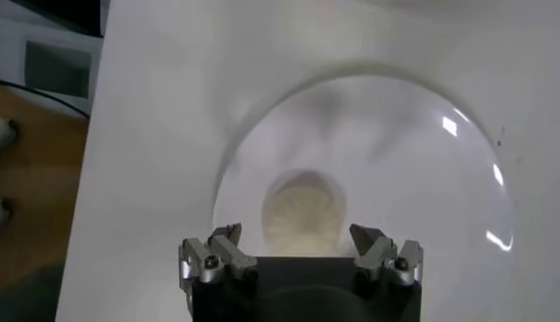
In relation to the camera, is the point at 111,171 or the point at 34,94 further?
the point at 34,94

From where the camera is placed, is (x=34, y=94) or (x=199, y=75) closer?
(x=199, y=75)

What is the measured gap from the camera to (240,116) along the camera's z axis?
0.994ft

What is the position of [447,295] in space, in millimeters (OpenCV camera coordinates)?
(185, 149, 319)

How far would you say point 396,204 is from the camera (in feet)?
1.029

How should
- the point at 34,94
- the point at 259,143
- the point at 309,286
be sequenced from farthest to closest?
the point at 34,94, the point at 259,143, the point at 309,286

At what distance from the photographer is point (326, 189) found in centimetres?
30.5

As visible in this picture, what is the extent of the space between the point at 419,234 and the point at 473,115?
0.148 metres

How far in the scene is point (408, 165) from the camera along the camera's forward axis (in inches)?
12.30

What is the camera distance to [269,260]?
0.543ft

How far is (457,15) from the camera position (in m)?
0.318

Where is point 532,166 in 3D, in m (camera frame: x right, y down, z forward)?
(0.287, 0.005, 0.328)

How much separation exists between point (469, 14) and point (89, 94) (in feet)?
2.951

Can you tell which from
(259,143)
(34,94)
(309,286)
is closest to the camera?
(309,286)

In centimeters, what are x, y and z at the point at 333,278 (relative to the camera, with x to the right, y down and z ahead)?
(2.6, 6.0, 14.9)

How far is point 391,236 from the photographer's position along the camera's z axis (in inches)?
12.36

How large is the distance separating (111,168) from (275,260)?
0.724 ft

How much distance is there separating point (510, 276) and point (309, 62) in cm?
33.2

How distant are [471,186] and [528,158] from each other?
0.080m

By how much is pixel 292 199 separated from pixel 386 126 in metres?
0.127

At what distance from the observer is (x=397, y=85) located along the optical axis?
30.1cm

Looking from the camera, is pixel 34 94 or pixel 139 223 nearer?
pixel 139 223

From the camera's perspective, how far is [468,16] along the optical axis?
0.319 metres
